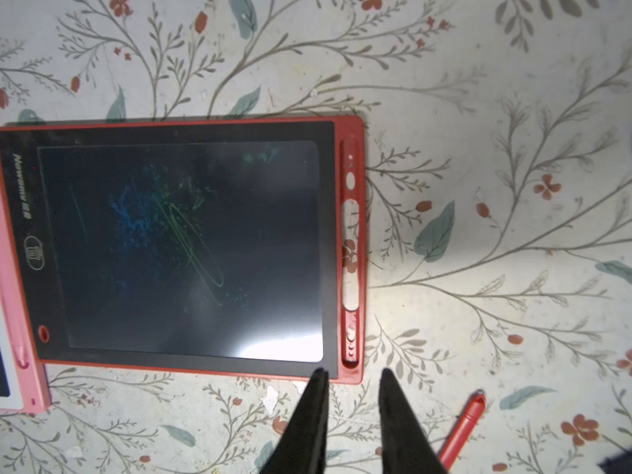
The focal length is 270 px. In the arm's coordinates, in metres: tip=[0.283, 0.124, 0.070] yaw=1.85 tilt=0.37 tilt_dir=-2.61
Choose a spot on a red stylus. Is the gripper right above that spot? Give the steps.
Red stylus: pixel (463, 426)
Where the gripper would land: (367, 313)
Gap right in the image ≈ 0.058 m
Gap up in the image ≈ -0.063 m
Image right, in the arm's axes = (cos(yaw), sin(yaw)) = (cos(1.85), sin(1.85)) = (-0.276, 0.961)
Image up, in the arm's axes = (-sin(yaw), cos(yaw)) = (-0.961, -0.276)
Move = gap right × image right + gap up × image up = 0.058 × (-0.276, 0.961) + (-0.063) × (-0.961, -0.276) = (0.045, 0.073) m
New position = tip + move = (0.283, 0.124) + (0.045, 0.073) = (0.328, 0.197) m
Distance to move = √(0.045² + 0.073²) = 0.086 m
Lined up (within 0.02 m)? 0.086 ≥ 0.02, so no
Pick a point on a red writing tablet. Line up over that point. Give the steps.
Red writing tablet: pixel (177, 245)
Where the gripper would land: (367, 313)
Gap right in the image ≈ -0.116 m
Gap up in the image ≈ 0.035 m
Image right, in the arm's axes = (cos(yaw), sin(yaw)) = (cos(1.85), sin(1.85)) = (-0.276, 0.961)
Image up, in the arm's axes = (-sin(yaw), cos(yaw)) = (-0.961, -0.276)
Move = gap right × image right + gap up × image up = -0.116 × (-0.276, 0.961) + 0.035 × (-0.961, -0.276) = (-0.002, -0.121) m
New position = tip + move = (0.283, 0.124) + (-0.002, -0.121) = (0.281, 0.003) m
Distance to move = √((-0.002)² + (-0.121)²) = 0.121 m
Lined up to begin with (within 0.02 m)? 0.121 ≥ 0.02, so no
